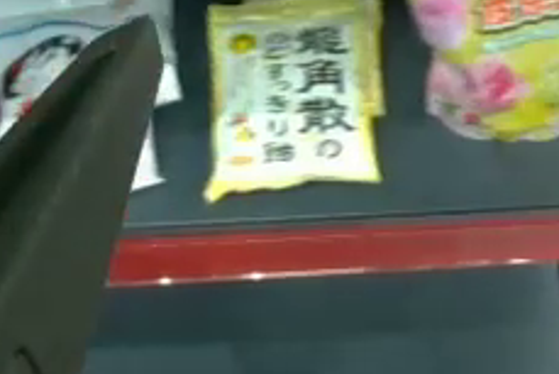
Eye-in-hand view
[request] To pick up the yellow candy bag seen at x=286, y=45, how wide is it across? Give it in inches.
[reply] I'd say 4.7 in.
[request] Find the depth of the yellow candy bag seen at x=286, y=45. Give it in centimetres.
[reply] Depth: 68.5 cm.
